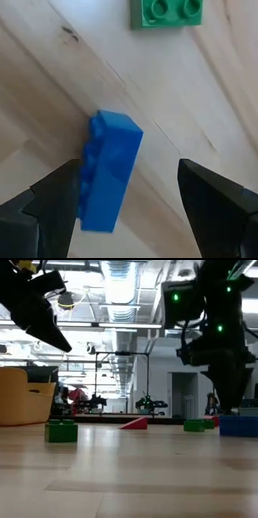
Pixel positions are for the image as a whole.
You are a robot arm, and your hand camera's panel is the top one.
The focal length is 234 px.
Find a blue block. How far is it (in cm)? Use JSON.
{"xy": [109, 172], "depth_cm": 12.2}
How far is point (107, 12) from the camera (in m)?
0.126
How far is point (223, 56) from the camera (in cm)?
14.5
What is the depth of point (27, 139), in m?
0.142
